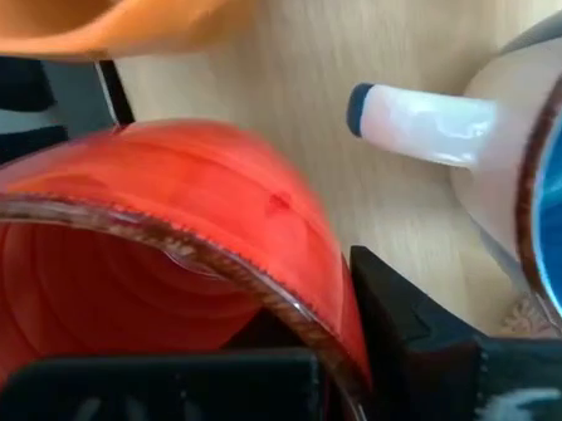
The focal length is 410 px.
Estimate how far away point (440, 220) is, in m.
0.183
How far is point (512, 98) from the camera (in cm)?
8.6
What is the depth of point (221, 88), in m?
0.177
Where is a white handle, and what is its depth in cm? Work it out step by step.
Position in the image: (428, 126)
Edge pixels: (347, 115), (485, 135)
Apparent size = √((485 - 347)² + (135 - 115)²) = 139 px
Physical size ≈ 3.5 cm
Depth = focal length × physical size / apparent size = 410 × 3.5 / 139 = 10.3 cm
